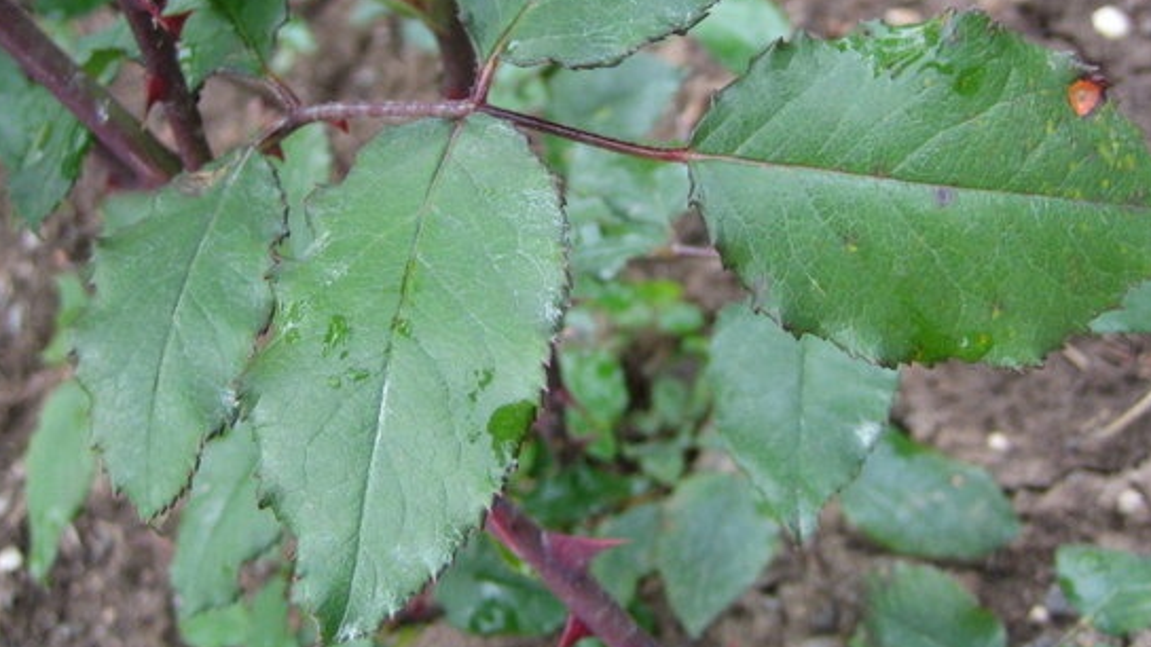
Question: From this vantage point, how far off is the green leaflet seen at 407,360 in millimetres?
Answer: 177 mm

Question: Determine the length of the green leaflet seen at 407,360. Use millimetres.
Answer: 51 mm

Question: What is the real-world size of the leaf midrib seen at 388,364 at its longest in millimetres?
Answer: 52 mm

Question: Camera distance of the leaf midrib seen at 388,364 in millimetres?
Answer: 177 mm

